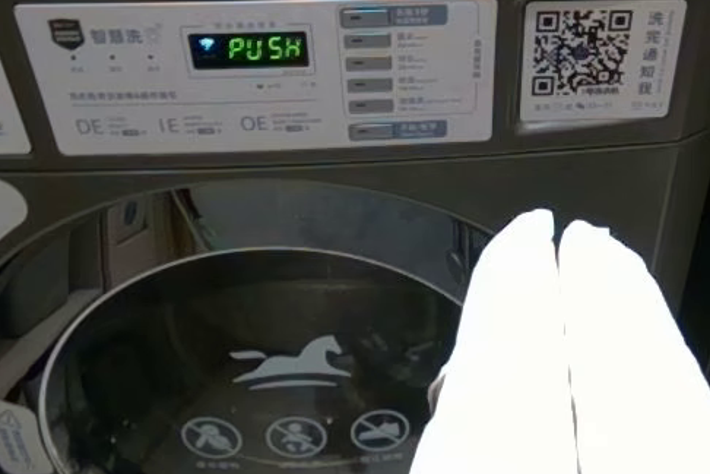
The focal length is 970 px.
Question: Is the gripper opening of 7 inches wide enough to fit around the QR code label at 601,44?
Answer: yes

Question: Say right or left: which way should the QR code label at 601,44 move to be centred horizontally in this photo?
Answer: left

